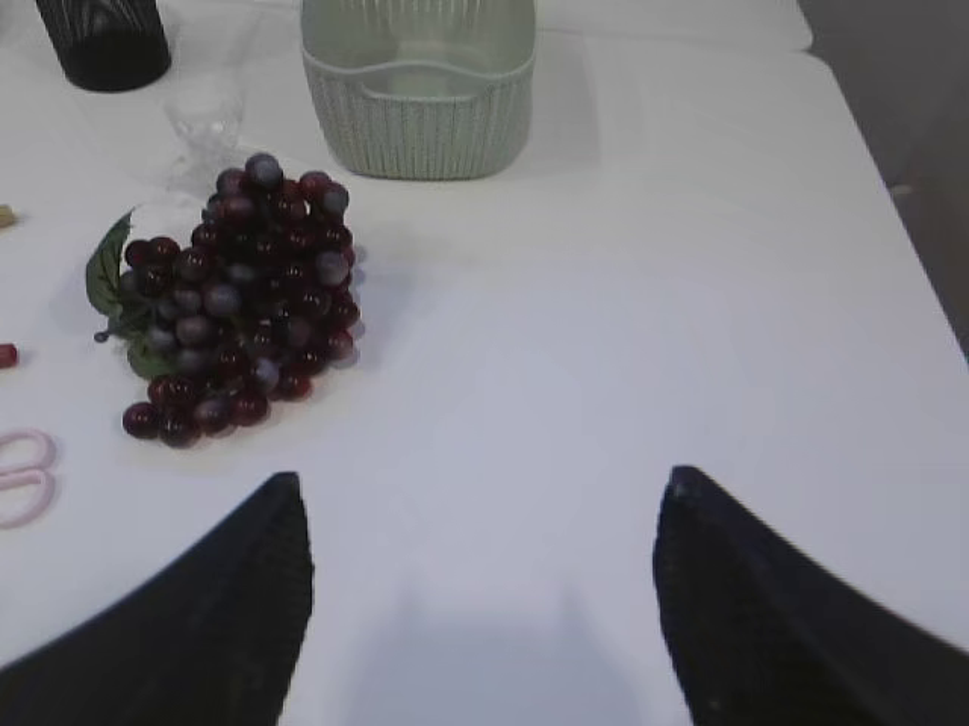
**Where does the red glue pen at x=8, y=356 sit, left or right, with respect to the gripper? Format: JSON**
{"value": "left"}

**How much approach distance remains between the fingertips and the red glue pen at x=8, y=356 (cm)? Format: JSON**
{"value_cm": 26.6}

